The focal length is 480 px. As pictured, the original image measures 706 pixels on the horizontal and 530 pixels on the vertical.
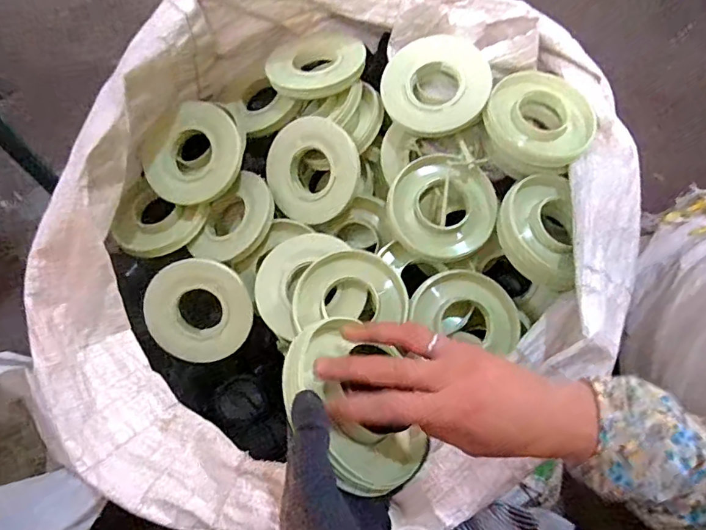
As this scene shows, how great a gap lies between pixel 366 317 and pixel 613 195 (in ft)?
1.01

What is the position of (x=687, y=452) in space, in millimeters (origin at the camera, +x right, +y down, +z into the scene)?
(212, 119, 303)

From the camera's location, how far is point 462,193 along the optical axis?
590mm

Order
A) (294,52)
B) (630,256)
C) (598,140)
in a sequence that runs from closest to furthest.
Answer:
(630,256) → (598,140) → (294,52)

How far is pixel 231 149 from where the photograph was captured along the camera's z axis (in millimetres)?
599

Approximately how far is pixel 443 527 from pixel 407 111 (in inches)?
17.86

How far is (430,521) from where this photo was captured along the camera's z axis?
42.7cm

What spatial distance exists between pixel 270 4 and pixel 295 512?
1.910 ft

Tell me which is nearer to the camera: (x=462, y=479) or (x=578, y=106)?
(x=462, y=479)

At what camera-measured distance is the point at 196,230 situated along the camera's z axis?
62.7cm

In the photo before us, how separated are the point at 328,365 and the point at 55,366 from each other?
1.002ft

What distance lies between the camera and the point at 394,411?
0.32m

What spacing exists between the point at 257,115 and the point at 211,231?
6.70 inches

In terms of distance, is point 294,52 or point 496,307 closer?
point 496,307

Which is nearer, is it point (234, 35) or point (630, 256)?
point (630, 256)

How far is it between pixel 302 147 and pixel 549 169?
0.30 metres

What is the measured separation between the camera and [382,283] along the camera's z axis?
0.56 meters

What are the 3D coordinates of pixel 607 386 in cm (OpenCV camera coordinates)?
(17.6, 8.4, 32.8)

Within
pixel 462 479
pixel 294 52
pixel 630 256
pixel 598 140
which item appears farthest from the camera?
pixel 294 52

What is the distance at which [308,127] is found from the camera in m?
0.60

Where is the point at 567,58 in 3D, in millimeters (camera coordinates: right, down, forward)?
(273, -263, 607)

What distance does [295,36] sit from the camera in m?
0.66

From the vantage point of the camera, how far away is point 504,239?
1.794ft
